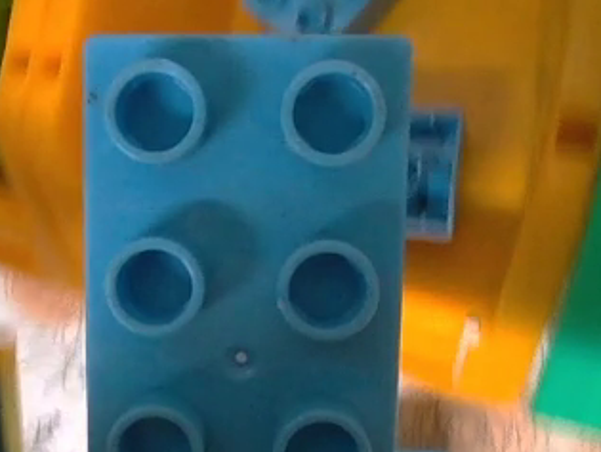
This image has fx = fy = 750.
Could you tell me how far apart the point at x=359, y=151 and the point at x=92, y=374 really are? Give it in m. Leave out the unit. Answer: 0.03
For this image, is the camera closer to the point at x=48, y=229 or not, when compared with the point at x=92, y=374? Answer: no
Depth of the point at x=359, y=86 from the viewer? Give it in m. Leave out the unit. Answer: 0.07
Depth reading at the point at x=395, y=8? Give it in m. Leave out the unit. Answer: 0.23
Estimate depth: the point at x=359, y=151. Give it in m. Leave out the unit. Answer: 0.07
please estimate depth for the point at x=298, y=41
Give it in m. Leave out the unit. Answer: 0.07
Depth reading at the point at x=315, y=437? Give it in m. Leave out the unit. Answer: 0.07
